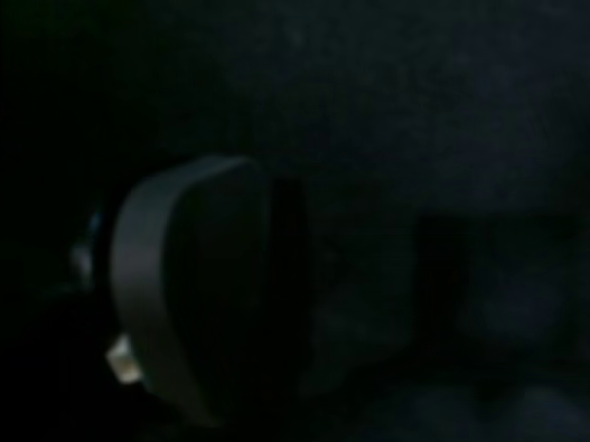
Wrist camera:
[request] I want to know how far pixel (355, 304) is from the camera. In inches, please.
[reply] Maybe 5.6 in.
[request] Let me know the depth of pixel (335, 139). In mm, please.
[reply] Roughly 136 mm.
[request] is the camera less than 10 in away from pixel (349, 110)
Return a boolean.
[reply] true
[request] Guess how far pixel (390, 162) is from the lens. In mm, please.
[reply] Its depth is about 133 mm.
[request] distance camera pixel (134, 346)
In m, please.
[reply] I'd estimate 0.073 m.
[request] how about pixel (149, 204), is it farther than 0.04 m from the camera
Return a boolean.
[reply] true
